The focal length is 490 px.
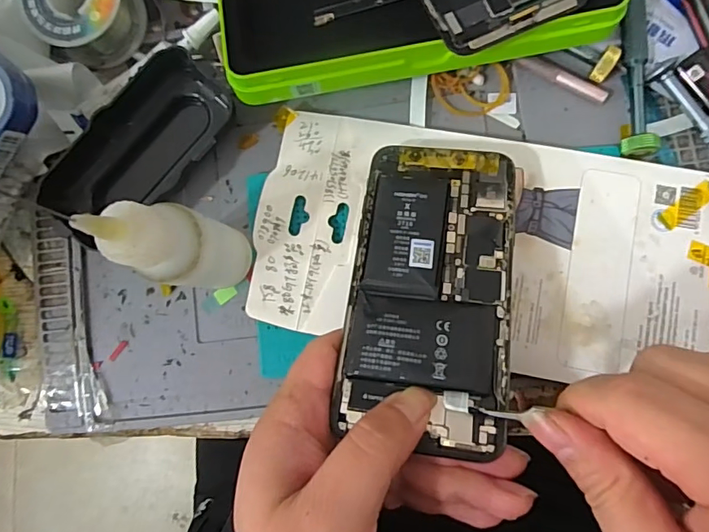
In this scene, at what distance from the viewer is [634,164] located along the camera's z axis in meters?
0.25

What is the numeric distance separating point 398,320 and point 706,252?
16.7 centimetres

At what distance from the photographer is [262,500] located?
0.558 ft

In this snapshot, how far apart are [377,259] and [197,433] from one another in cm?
14.5

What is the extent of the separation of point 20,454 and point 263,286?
3.498ft

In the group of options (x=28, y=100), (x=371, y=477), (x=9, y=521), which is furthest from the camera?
(x=9, y=521)

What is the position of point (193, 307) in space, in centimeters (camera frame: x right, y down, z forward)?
(-8.8, 2.3, 26.8)

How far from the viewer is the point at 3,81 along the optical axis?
0.745ft

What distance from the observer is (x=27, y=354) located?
10.86 inches

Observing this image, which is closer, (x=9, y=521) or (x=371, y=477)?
(x=371, y=477)

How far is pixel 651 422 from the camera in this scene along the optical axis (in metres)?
0.14

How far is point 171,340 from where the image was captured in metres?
0.27

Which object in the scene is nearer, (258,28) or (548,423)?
(548,423)

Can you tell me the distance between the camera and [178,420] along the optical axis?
10.29 inches

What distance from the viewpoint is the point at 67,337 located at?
0.887 ft

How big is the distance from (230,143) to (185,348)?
0.12 meters

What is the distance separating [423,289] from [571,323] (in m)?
0.09

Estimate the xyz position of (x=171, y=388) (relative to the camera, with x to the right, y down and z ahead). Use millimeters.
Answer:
(-99, 67, 265)

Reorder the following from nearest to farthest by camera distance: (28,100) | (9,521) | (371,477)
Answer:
(371,477)
(28,100)
(9,521)

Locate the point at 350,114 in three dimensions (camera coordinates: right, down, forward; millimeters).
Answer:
(-2, -84, 270)

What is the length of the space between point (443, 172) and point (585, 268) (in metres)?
0.09

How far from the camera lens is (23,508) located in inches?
40.69

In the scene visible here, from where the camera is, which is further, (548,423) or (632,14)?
(632,14)
